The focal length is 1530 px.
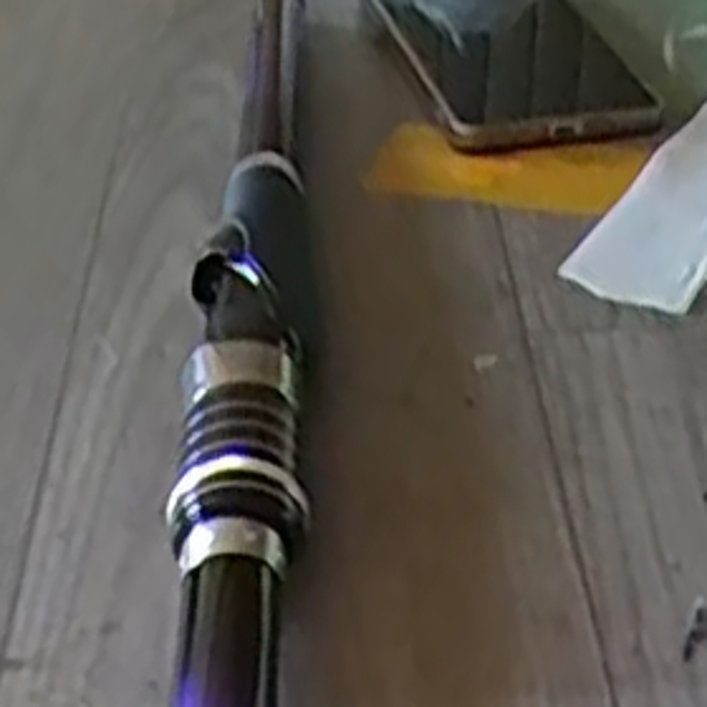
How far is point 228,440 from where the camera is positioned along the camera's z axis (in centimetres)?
33.4

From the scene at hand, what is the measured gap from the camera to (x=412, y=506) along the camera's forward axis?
1.165 ft

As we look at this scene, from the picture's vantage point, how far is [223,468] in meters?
0.326

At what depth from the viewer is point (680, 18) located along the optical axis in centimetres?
62.4

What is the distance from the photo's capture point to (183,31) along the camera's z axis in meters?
0.608

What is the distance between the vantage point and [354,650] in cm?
31.5

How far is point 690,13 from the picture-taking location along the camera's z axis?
2.052ft

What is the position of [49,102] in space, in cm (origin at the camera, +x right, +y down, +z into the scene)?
(-10.7, -8.9, 55.5)

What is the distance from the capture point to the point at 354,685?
30.7 centimetres

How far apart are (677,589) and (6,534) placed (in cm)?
15.1

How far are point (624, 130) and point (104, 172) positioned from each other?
0.173 m

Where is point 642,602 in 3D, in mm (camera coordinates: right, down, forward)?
(61, 53, 323)

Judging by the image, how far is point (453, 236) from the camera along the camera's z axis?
462 millimetres

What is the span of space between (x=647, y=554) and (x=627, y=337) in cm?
9.1

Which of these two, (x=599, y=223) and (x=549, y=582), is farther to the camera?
(x=599, y=223)

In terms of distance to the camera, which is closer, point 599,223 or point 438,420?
point 438,420

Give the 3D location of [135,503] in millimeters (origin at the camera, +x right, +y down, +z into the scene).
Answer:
(-50, 35, 357)

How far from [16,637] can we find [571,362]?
0.522 ft

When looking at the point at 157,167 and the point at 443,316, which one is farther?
the point at 157,167

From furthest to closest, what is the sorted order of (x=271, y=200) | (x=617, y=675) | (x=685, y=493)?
(x=271, y=200) > (x=685, y=493) > (x=617, y=675)

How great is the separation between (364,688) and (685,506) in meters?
0.090

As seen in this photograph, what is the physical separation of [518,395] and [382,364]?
0.037m

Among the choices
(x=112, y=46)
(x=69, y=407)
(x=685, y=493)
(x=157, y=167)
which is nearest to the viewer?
(x=685, y=493)
